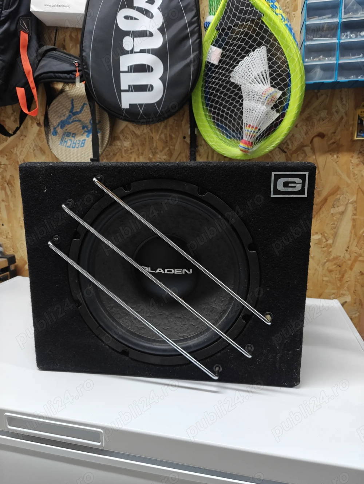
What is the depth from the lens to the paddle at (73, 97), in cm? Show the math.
Edge pixels: (54, 46), (76, 161)
Real size across the view ≈ 33.5 cm
Size in the image = √((76 - 54)² + (161 - 46)²) = 117 px
Focal length ≈ 340 px
Depth = focal length × real size / size in the image = 340 × 33.5 / 117 = 97.4 cm
